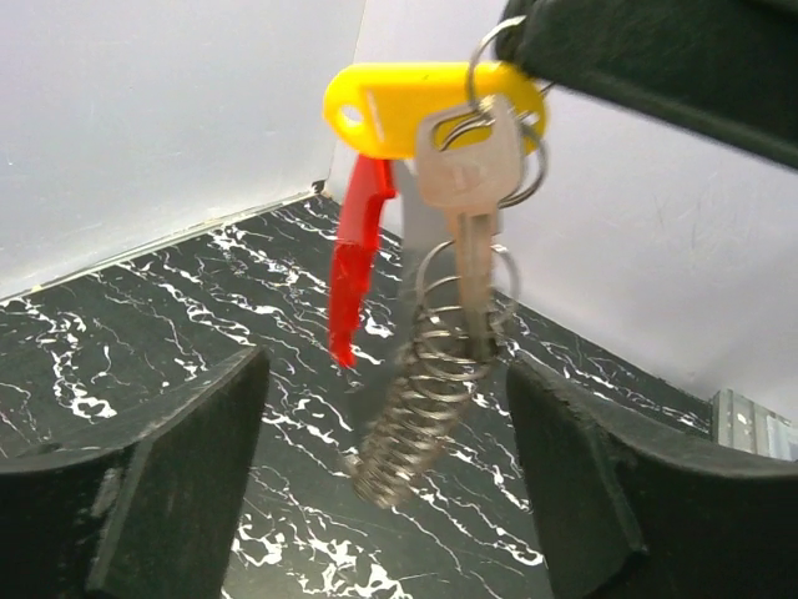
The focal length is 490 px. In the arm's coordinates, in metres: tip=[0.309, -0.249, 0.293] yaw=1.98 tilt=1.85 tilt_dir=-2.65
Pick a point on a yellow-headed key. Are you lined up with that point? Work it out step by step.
Yellow-headed key: pixel (412, 106)
Going straight down, the gripper lands: below the image
Error right in the image ≈ -0.014 m
Error up in the image ≈ -0.011 m (measured in the arm's xy plane; from this camera angle, the point appears above the landing spot)
Image right, in the arm's axes = (cos(yaw), sin(yaw)) = (cos(1.98), sin(1.98)) = (-0.398, 0.917)
Image up, in the arm's axes = (-sin(yaw), cos(yaw)) = (-0.917, -0.398)
Move = error right × image right + error up × image up = -0.014 × (-0.398, 0.917) + (-0.011) × (-0.917, -0.398) = (0.016, -0.008) m
Goal = tip + move = (0.309, -0.249) + (0.016, -0.008) = (0.325, -0.257) m
Length of the move = √(0.016² + (-0.008)²) = 0.018 m
Lined up (within 0.02 m)? 0.018 < 0.02, so yes
